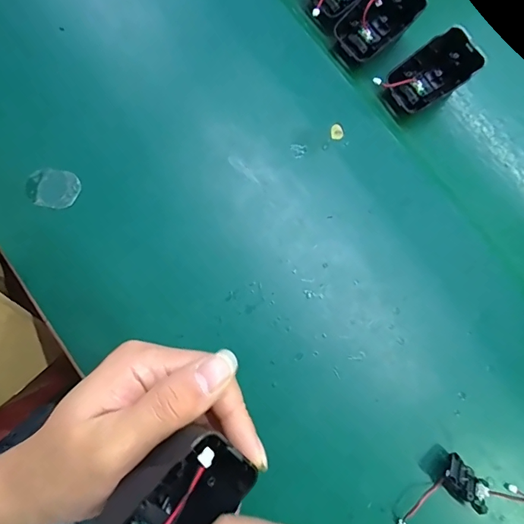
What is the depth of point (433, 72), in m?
0.318
